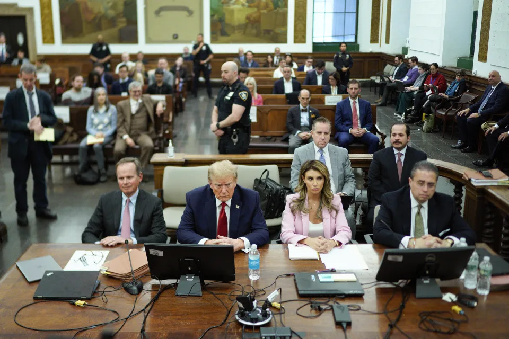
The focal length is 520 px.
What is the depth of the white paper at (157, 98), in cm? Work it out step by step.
Edges: (150, 97), (165, 97)
True size ~ 27.5 cm
Size in the image = 165 - 150 = 15 px
Depth = focal length * true size / size in the image = 520 * 27.5 / 15 = 953.3 cm
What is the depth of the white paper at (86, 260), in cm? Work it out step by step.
Edges: (63, 269), (109, 250)
True size ~ 31.4 cm
Size in the image = sqrt((109 - 63)**2 + (269 - 250)**2) = 50 px
Depth = focal length * true size / size in the image = 520 * 31.4 / 50 = 326.6 cm
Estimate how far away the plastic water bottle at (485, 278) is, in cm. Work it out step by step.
Edges: (487, 255), (482, 295)
True size ~ 21.7 cm
Size in the image = sqrt((487 - 482)**2 + (295 - 255)**2) = 40 px
Depth = focal length * true size / size in the image = 520 * 21.7 / 40 = 282.1 cm
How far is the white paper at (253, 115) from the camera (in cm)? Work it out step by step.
Edges: (253, 106), (253, 122)
True size ~ 25.2 cm
Size in the image = 122 - 106 = 16 px
Depth = focal length * true size / size in the image = 520 * 25.2 / 16 = 819.0 cm
